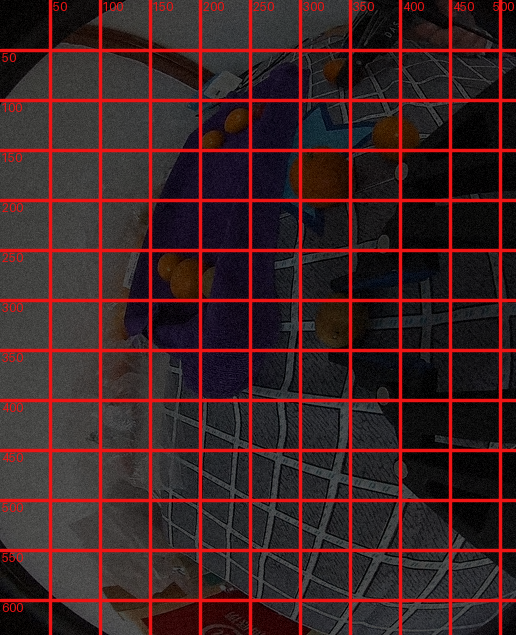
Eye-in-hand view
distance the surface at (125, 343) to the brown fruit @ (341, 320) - 0.217m.
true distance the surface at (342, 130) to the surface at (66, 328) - 0.483m.
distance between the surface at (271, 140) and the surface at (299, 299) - 0.139m.
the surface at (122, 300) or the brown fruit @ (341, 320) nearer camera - The brown fruit @ (341, 320).
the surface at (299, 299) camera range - 0.148m.
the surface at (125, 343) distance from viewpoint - 0.218m.
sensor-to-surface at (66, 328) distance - 0.313m.
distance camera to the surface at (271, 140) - 0.163m.
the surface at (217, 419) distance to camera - 0.174m.
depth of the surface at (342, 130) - 0.149m.
